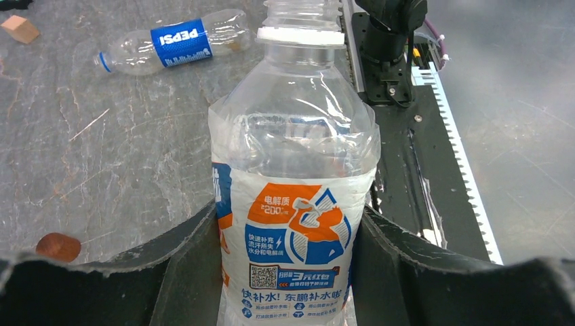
| the bottle at (170, 45) depth | 42.4 centimetres |
